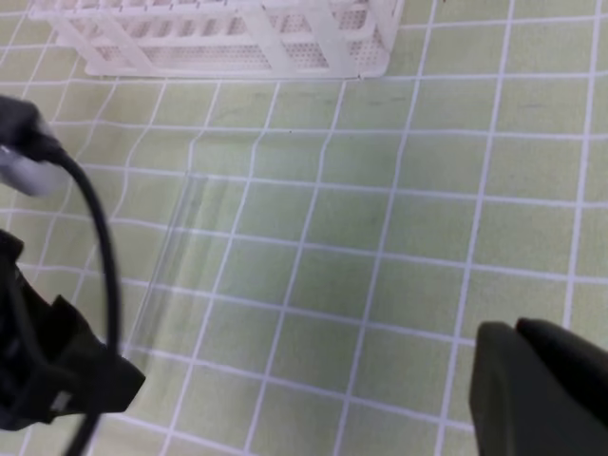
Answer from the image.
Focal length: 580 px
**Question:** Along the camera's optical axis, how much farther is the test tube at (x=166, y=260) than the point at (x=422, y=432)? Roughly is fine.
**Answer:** 9 cm.

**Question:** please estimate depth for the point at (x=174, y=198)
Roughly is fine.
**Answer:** I'd say 38 cm.

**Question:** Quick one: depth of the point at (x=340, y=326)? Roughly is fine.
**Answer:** It's about 31 cm away.

